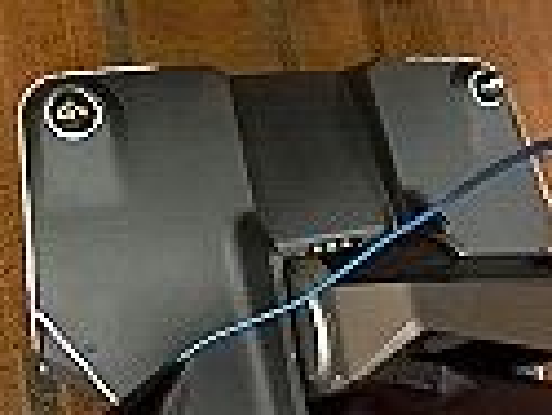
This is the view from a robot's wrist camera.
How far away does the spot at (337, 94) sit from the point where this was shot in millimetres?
564

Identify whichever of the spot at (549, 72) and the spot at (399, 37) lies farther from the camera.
spot at (549, 72)

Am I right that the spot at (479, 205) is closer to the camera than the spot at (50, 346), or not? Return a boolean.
false

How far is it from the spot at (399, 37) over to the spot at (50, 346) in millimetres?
898

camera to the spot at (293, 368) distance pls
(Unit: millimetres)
364

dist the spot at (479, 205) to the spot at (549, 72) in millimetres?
762

